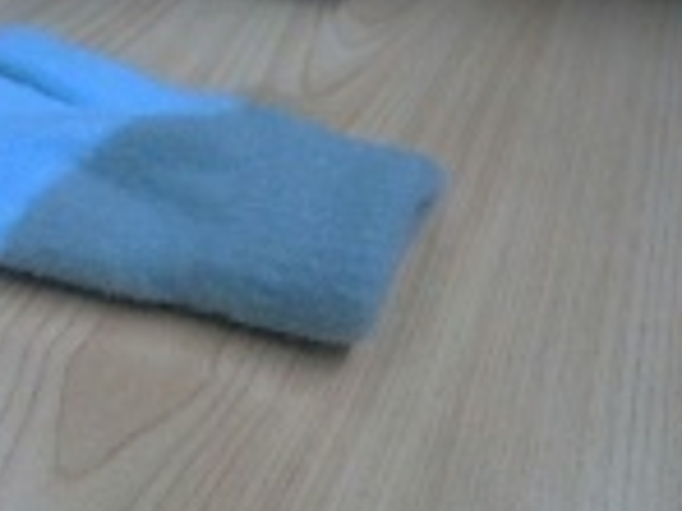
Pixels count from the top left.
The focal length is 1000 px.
From the camera's viewpoint, the closer of point (246,52) and point (481,329) is point (481,329).
Of point (417,121) and point (11,292), the one nearer the lens is point (11,292).
Relative to the camera, point (80,112) sits at a depth of twenty centimetres.
Point (94,57) has a depth from the camera of twenty-two centimetres.
Point (679,292) is at a depth of twenty-two centimetres.
Point (679,292) and point (417,121) sit about seven centimetres from each other.
